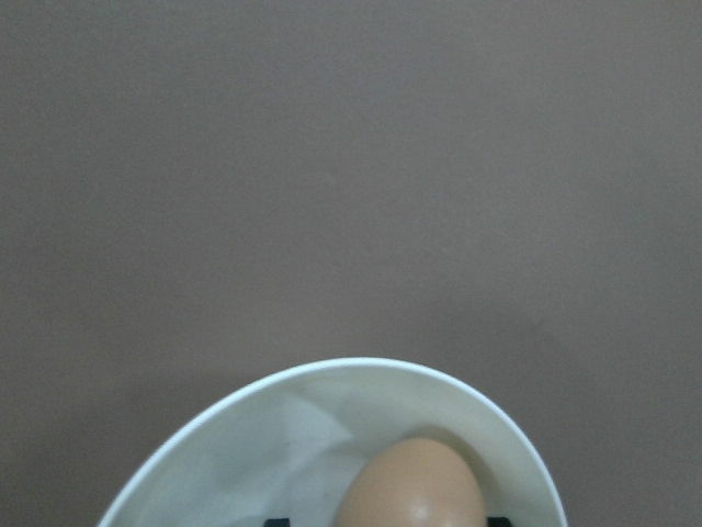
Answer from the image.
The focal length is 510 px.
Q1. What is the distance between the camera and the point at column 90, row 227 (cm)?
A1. 14.7cm

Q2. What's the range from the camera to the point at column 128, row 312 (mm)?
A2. 149mm

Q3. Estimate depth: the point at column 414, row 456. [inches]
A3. 5.6in

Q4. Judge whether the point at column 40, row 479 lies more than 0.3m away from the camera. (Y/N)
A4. N

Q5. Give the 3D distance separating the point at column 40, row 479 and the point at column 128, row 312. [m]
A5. 0.051m

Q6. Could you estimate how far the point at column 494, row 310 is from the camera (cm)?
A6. 18.7cm

